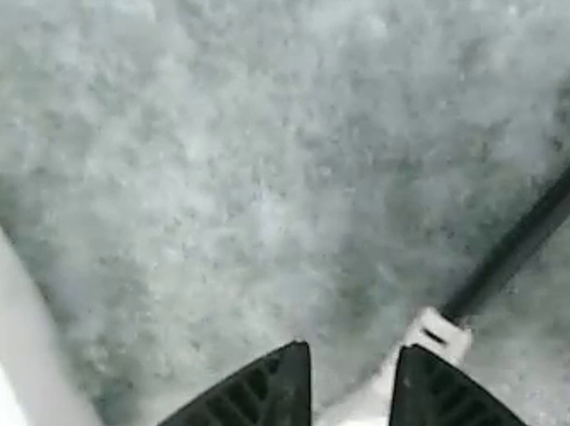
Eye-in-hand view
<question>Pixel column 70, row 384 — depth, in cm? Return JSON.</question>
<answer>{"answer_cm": 13.7}</answer>
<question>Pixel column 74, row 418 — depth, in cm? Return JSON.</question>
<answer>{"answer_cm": 13.4}</answer>
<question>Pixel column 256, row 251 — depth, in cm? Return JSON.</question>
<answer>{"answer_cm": 12.9}</answer>
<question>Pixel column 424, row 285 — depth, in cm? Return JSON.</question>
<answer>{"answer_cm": 12.6}</answer>
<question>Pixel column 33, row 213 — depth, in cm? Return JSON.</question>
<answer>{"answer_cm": 13.5}</answer>
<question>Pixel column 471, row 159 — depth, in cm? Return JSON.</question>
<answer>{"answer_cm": 11.9}</answer>
